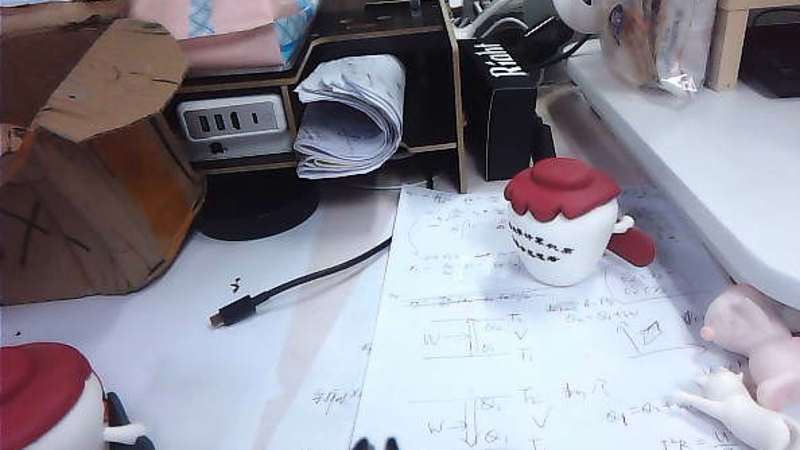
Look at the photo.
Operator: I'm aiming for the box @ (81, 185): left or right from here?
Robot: Left.
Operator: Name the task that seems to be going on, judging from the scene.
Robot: unclear, perhaps handling items on a desk
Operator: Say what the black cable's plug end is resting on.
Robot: the white desk surface
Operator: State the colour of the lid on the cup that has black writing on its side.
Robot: The lid is red.
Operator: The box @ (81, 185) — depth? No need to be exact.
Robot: Around 14 inches.
